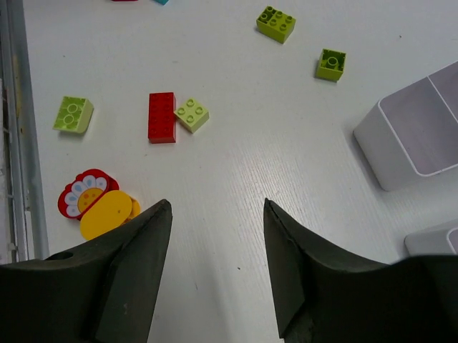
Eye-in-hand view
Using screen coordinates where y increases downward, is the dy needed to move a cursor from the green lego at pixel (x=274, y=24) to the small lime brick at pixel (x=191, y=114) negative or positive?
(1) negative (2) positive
2
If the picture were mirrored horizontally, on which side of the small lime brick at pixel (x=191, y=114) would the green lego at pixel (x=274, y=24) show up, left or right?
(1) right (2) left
2
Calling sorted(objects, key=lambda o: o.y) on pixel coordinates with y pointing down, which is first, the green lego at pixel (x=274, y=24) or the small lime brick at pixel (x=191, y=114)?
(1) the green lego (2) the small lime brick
1
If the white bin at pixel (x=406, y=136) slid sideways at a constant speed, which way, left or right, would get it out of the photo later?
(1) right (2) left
2
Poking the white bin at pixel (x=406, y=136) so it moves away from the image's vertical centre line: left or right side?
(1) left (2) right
1
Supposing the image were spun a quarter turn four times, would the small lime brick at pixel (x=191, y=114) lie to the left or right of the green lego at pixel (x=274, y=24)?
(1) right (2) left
2
